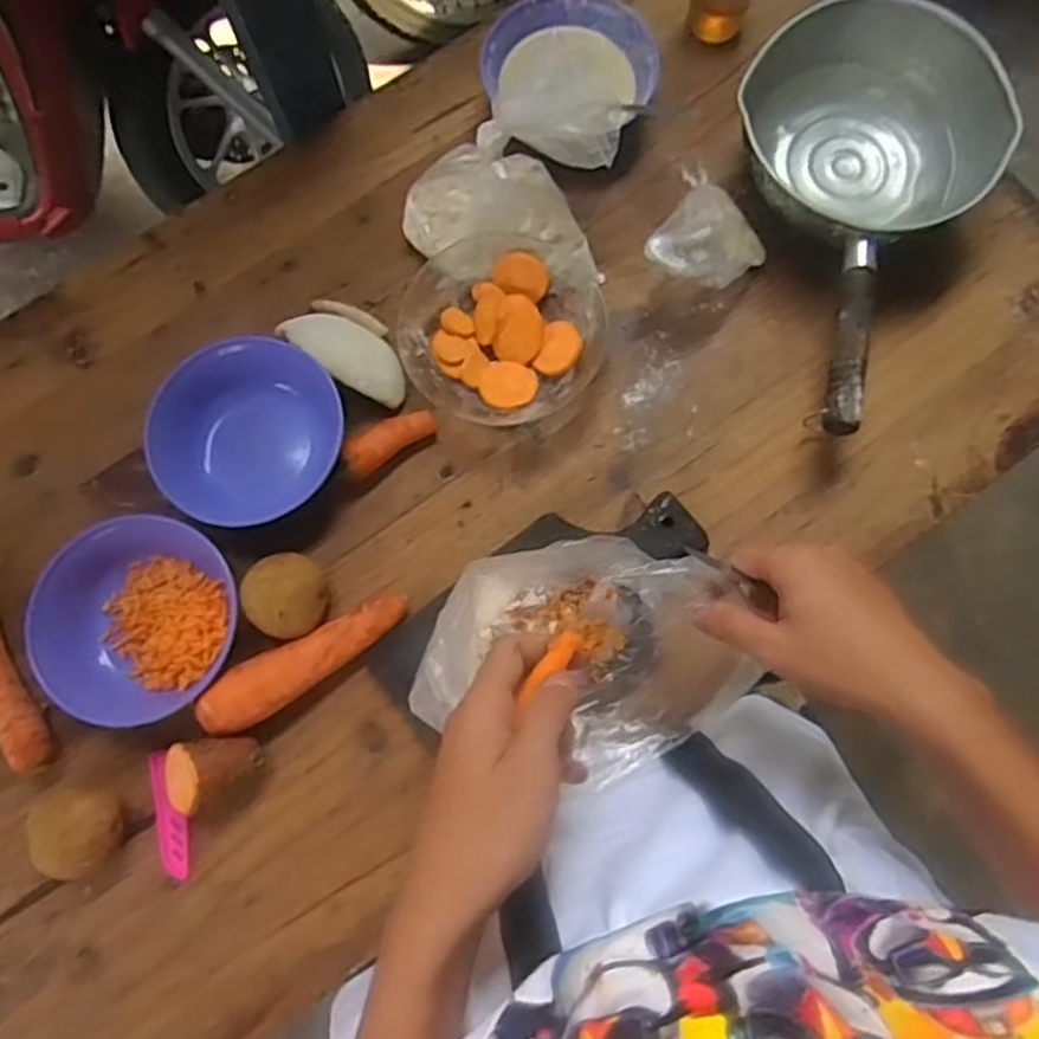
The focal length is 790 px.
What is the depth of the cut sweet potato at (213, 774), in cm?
55.7
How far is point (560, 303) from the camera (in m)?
0.621
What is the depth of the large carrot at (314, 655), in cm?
57.6
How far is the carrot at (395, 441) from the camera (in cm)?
61.8
